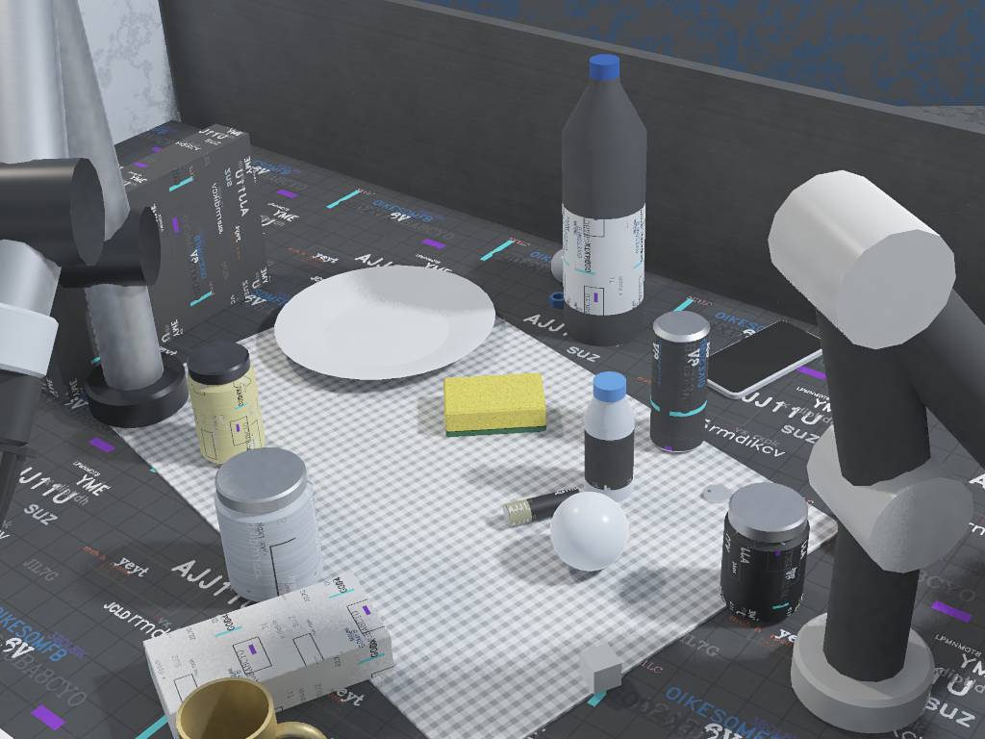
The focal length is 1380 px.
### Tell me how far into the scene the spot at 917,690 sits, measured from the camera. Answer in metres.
about 1.03 m

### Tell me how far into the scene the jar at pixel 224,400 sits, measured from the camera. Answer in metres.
about 1.30 m

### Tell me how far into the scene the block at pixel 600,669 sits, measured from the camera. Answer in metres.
about 1.07 m

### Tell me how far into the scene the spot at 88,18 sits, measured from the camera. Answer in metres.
about 1.93 m

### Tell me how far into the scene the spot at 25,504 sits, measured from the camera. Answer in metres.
about 1.32 m

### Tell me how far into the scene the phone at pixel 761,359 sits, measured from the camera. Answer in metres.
about 1.46 m

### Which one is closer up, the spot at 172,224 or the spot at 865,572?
the spot at 865,572

